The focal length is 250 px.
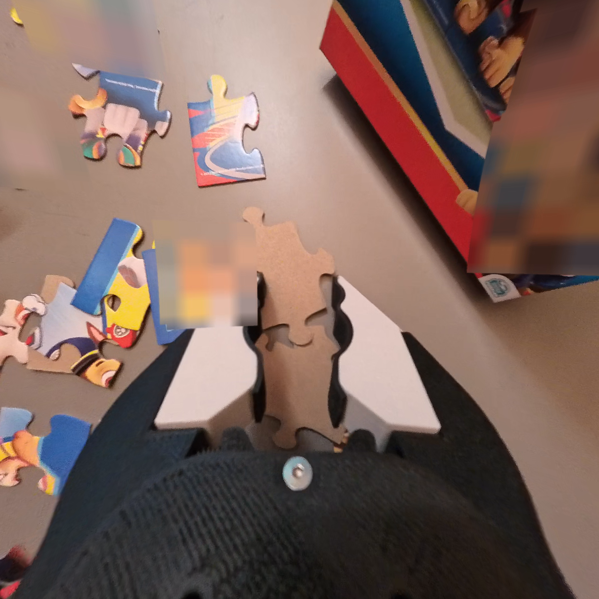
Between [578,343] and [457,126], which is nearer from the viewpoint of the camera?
[457,126]

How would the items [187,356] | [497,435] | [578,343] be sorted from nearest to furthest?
[497,435]
[187,356]
[578,343]

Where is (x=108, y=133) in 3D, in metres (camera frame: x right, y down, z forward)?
(-0.125, -0.108, 0.164)

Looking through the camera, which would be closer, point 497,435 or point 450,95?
point 497,435

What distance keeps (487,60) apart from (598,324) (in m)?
0.161

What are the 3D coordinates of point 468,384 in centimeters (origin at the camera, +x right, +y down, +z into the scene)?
(10.1, 5.1, 15.0)

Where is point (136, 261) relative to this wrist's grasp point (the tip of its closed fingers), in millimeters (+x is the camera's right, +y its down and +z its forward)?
(-102, -9, 5)

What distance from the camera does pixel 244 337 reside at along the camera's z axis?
0.290ft

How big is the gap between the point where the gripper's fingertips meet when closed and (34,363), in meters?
0.173

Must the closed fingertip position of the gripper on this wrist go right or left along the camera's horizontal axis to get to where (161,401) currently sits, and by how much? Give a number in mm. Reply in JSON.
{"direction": "left", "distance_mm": 37}

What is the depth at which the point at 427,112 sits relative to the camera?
12.0cm

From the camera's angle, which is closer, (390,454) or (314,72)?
(390,454)

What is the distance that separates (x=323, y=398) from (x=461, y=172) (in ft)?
0.460

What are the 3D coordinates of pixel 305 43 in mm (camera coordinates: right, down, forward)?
(4, -167, 165)

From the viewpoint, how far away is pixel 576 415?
0.148 m

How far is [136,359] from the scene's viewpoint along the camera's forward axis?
0.511ft

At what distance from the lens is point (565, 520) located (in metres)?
0.145

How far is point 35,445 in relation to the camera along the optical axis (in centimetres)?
15.4

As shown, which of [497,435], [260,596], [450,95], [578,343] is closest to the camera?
[260,596]

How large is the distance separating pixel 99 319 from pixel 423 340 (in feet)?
0.654

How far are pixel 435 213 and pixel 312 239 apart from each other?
0.071m

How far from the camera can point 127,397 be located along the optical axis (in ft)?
0.224

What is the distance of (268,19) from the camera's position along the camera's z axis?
6.54 inches

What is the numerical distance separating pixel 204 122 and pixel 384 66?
111 millimetres

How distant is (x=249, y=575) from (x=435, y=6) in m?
0.180

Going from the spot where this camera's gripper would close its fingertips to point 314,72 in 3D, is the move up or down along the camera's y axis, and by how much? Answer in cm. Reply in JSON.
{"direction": "up", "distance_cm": 13.3}

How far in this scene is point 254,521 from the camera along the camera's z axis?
4.4cm
